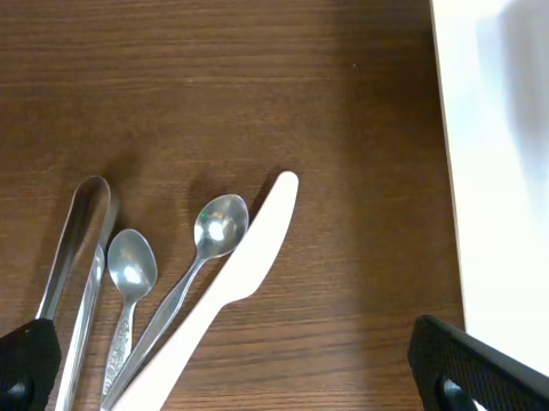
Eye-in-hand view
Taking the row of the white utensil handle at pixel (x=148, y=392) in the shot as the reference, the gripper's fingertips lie above it.
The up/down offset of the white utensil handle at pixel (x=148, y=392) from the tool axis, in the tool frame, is 10.9 centimetres down.
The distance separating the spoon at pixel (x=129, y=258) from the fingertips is 11.4 centimetres.
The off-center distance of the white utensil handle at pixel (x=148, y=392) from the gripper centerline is 4.8 centimetres to the left.
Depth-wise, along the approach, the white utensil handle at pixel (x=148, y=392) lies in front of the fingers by 6.6 centimetres.
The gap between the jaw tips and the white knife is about 11.3 centimetres.
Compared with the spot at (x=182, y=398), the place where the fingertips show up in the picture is higher.
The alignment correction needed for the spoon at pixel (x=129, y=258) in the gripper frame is 5.5 centimetres to the left and 3.8 centimetres down.
